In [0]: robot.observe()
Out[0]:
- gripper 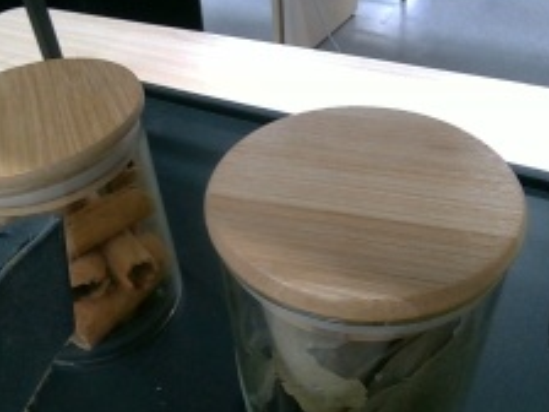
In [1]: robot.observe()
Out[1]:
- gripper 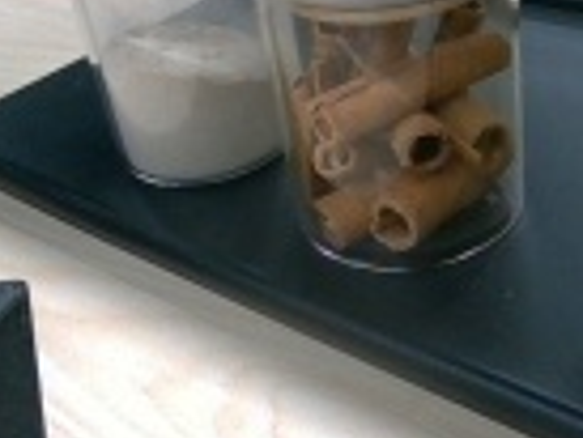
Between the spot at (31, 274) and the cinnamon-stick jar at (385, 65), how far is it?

0.135 meters

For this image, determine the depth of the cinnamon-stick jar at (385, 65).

0.205 meters

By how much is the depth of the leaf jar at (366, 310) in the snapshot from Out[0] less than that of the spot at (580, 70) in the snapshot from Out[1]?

0.220 meters

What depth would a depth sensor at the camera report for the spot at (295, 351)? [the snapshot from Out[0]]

0.105 meters

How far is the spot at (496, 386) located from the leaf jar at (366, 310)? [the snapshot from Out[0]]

0.110 meters

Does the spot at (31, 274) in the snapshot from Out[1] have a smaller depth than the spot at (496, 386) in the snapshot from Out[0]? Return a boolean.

False

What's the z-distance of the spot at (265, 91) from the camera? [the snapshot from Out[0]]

0.355 meters

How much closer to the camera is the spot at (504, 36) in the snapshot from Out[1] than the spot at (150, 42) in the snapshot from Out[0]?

0.219 meters

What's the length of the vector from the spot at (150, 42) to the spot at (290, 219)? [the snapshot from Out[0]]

0.369 meters

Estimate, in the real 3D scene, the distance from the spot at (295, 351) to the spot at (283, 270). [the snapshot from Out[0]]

0.020 meters

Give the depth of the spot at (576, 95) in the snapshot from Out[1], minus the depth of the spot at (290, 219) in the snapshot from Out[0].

0.192 meters

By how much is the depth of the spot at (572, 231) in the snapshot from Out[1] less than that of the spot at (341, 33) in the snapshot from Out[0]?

1.903 meters

